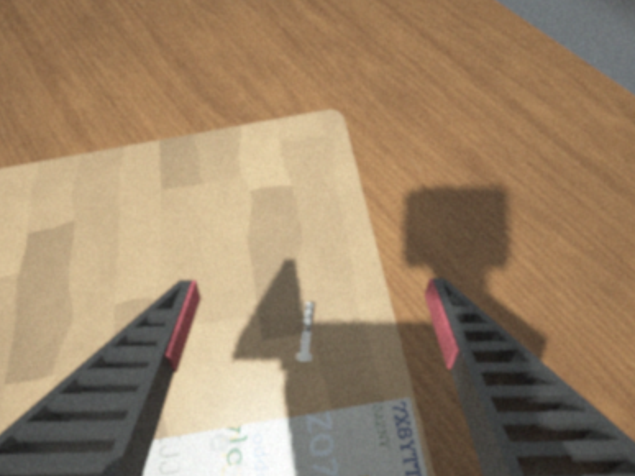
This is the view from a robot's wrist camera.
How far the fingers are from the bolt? 3.7 inches
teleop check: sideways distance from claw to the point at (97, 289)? left 5.5 inches
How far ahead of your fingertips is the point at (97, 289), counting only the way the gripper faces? 3.1 inches
